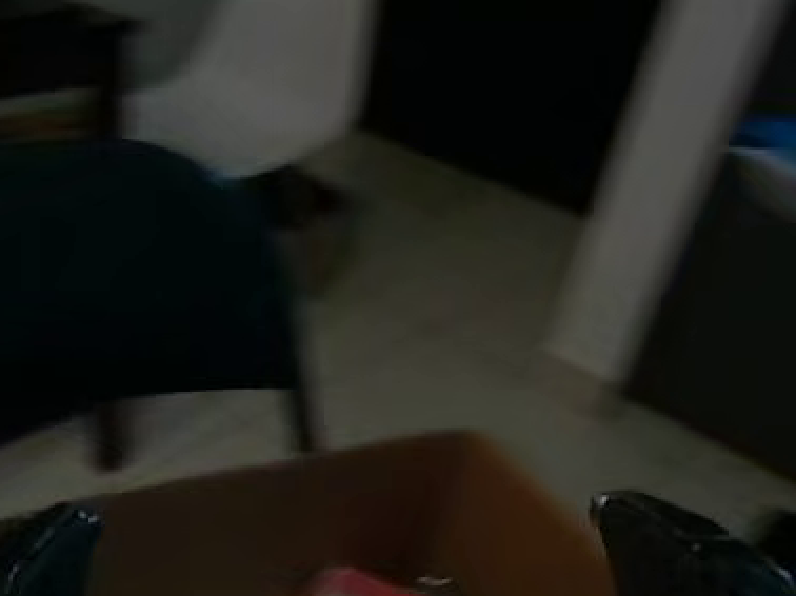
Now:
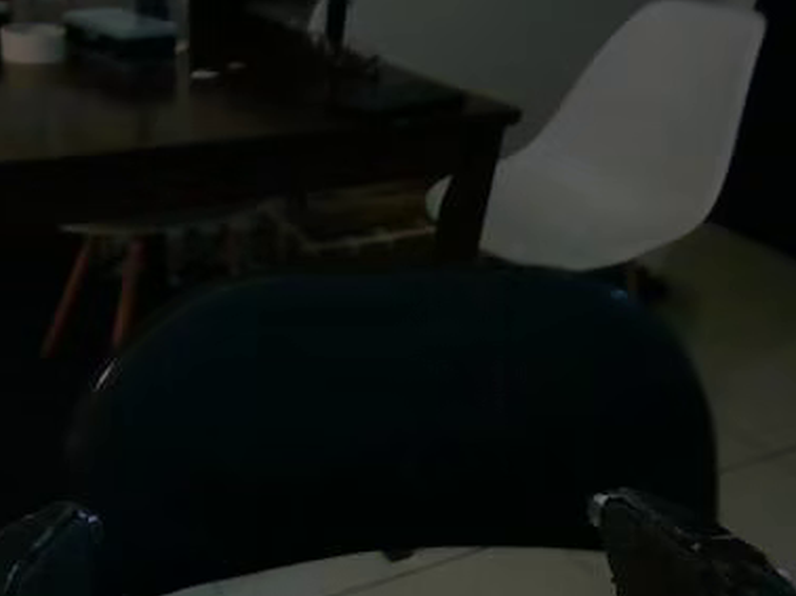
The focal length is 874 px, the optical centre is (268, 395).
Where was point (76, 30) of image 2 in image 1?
out of view
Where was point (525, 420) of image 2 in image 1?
[122, 279]
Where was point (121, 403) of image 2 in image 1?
out of view
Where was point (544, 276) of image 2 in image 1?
[120, 148]
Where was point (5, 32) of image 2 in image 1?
out of view
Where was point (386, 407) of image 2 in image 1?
out of view
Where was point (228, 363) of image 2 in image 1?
out of view
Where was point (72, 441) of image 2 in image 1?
out of view
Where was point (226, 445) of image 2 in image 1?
out of view
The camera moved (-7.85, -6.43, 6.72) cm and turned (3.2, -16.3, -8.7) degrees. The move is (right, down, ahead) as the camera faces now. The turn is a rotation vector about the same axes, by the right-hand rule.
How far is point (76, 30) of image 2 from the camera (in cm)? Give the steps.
Same point in image 1: out of view, so can't triangulate
Depth by eye ≈ 109.7 cm
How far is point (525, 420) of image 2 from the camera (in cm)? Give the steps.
Same point in image 1: (122, 279)
Lens distortion: small
Without the rotation = (122, 279) rotated by (-3.2, 16.3, 8.7) degrees = (387, 327)
Disparity in x = 387 - 525 = -138 px
Pixels from centre = 387 - 268 = 119 px
Depth = (focal length · move right - pixels from centre · move ahead) / disparity = (874 · (-7.85) - 119 · 6.72) / (-138) = (-6860.9 - 799.68) / (-138) = -7660.58 / (-138) = 55.5 cm
